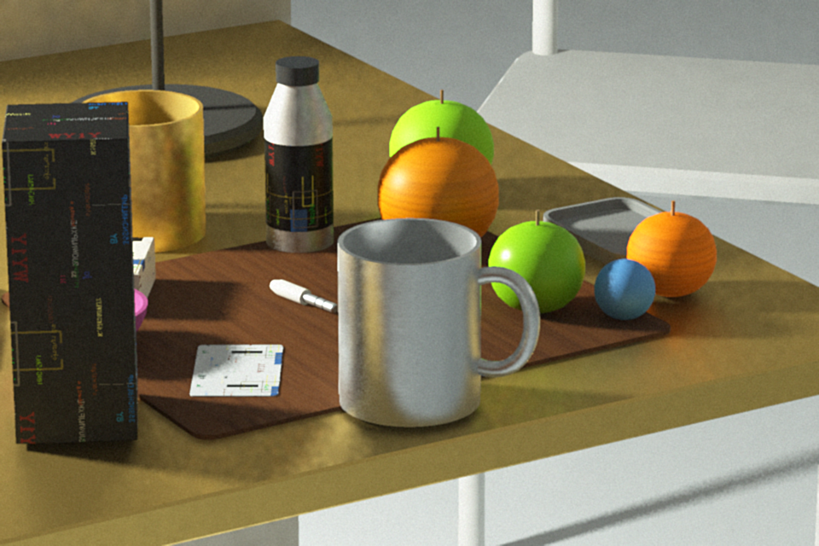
Compute the depth of the card at (236, 370) in camera coordinates. (Unit: meters) Leave out the unit.

2.02

Compute the depth of the plug at (301, 295) in camera coordinates. (Unit: meters) Leave out the unit.

2.13

Compute the depth of the bottle at (299, 160) in camera coordinates. (Unit: meters) Leave out the unit.

2.21

Compute the depth of the ball at (624, 289) in camera coordinates. (Unit: meters) Leave out the unit.

2.08

Compute the depth of the spot at pixel (804, 368) in camera coordinates. (Unit: meters) Leave out the unit.

2.04

Compute the depth of the spot at pixel (412, 361) in camera coordinates. (Unit: meters) Leave out the unit.

1.92

Which object, the spot at pixel (238, 389) or the spot at pixel (355, 96), has more distance to the camera?

spot at pixel (355, 96)

Compute the norm of the vector from the bottle at (299, 160) to the card at (236, 370). (Unit: meters) Leave out the unit.

0.24

